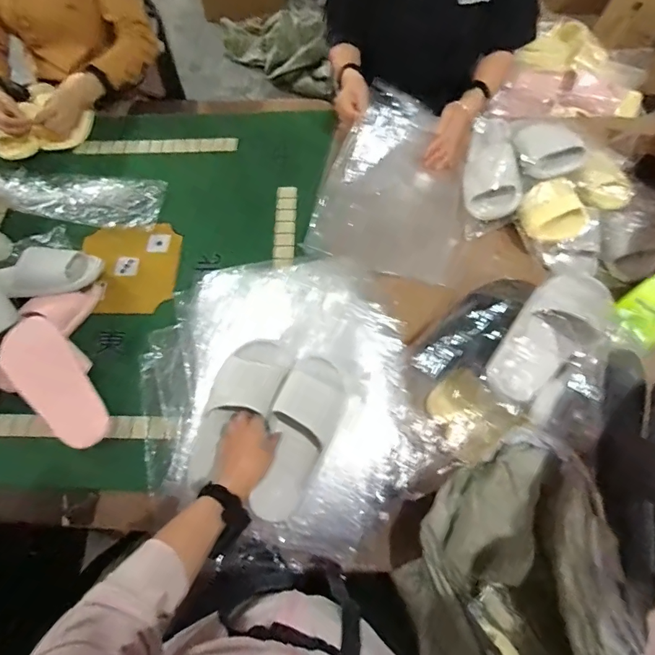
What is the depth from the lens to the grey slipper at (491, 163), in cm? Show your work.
Edge pixels: (492, 118), (491, 221)
Physical span across the view ≈ 21.4 cm
Span in the image = √((492 - 491)² + (221 - 118)²) = 103 px
Focal length ≈ 410 px
Distance = focal length × physical span / span in the image = 410 × 21.4 / 103 = 85.2 cm
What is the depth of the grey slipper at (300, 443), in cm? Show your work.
Edge pixels: (328, 362), (259, 518)
Physical span across the view ≈ 27.8 cm
Span in the image = √((328 - 259)² + (518 - 362)²) = 171 px
Distance = focal length × physical span / span in the image = 410 × 27.8 / 171 = 66.7 cm
